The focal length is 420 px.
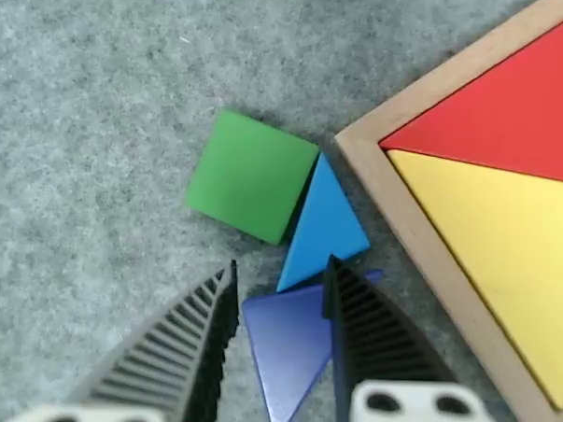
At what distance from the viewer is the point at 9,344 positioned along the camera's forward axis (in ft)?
0.518

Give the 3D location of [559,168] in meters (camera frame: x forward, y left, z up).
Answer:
(0.131, -0.087, 0.013)

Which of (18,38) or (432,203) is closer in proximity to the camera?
(432,203)

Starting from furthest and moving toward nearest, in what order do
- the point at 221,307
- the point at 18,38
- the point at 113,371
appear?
the point at 18,38 → the point at 221,307 → the point at 113,371

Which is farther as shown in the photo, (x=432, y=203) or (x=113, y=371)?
(x=432, y=203)

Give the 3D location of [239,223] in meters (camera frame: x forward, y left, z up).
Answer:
(0.140, 0.014, -0.004)

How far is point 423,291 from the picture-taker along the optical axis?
0.468 feet

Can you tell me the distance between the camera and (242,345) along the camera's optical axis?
0.150m

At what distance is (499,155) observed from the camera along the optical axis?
0.133m

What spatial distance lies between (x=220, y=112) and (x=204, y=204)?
35mm

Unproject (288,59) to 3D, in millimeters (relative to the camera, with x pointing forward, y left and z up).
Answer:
(150, -2, 54)

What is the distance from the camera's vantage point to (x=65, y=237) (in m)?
0.157

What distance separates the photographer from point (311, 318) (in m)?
0.137

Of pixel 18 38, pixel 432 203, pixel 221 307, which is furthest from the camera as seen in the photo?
pixel 18 38

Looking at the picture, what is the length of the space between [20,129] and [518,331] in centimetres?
18.9

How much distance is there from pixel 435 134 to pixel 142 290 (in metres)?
0.114

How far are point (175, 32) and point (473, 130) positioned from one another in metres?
0.109

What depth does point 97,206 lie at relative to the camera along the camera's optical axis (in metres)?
0.156

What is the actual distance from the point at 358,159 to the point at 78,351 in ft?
0.399

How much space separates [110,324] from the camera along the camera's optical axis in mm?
154

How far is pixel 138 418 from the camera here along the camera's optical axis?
0.069 meters

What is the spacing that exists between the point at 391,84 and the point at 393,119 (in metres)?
0.017

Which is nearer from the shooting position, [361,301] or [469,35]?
[361,301]
